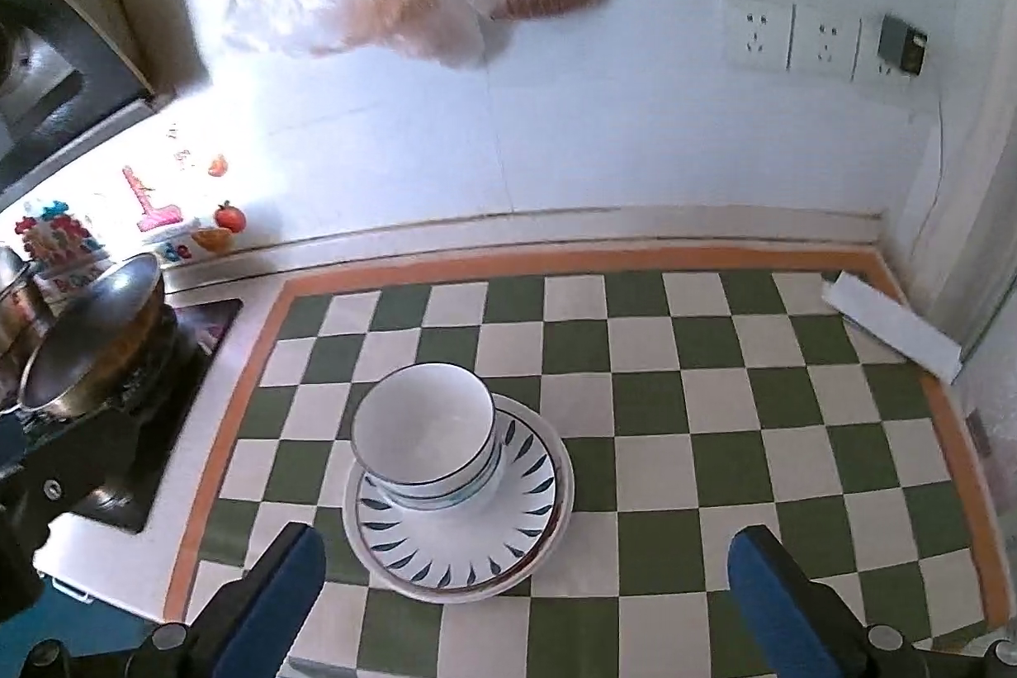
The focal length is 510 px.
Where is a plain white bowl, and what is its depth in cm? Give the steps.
Location: (425, 425)
Edges: (351, 440), (493, 431)
Span in the image = √((493 − 351)² + (440 − 431)²) = 142 px
Actual span ≈ 11.0 cm
Distance = focal length × actual span ÷ span in the image = 510 × 11.0 ÷ 142 = 39.5 cm
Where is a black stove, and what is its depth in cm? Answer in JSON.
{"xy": [158, 392], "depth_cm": 59.7}
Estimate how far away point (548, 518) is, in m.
0.407
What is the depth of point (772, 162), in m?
0.568
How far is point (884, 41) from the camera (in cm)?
38.0
